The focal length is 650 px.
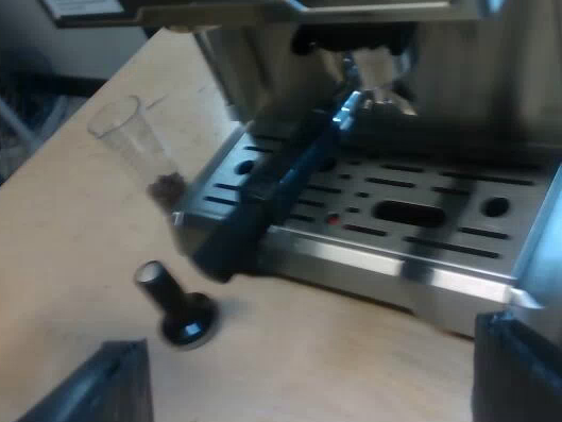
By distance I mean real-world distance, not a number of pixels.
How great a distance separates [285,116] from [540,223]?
0.813 ft

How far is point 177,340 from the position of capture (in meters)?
0.508

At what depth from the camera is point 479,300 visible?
1.256 ft

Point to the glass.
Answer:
[136, 137]

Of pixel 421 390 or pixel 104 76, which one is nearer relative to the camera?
pixel 421 390

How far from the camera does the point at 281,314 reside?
1.646ft

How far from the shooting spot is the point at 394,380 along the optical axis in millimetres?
425

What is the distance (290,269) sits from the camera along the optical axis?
492 mm

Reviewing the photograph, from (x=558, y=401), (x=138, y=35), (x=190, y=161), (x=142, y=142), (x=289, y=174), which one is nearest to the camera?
(x=558, y=401)

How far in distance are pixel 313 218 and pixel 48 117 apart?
2443 millimetres

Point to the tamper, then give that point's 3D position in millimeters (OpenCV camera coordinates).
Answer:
[175,307], at (-80, 74, 498)

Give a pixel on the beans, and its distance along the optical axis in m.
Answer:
(168, 185), 0.622 m

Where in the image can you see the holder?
(380, 68)

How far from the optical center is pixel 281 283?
1.721 feet

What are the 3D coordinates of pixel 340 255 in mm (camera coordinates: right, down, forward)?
(41, 31, 447)

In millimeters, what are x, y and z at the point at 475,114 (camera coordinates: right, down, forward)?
(135, -67, 453)

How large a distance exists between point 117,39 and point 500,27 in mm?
2095

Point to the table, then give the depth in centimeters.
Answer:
(46, 281), 64.6 centimeters

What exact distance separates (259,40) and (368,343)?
0.247m

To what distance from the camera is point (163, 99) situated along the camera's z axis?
822 millimetres

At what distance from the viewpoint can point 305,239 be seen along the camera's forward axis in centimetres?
47.1

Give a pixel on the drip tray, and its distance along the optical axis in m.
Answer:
[407,217], 0.453 m

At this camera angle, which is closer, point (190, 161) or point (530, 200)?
point (530, 200)
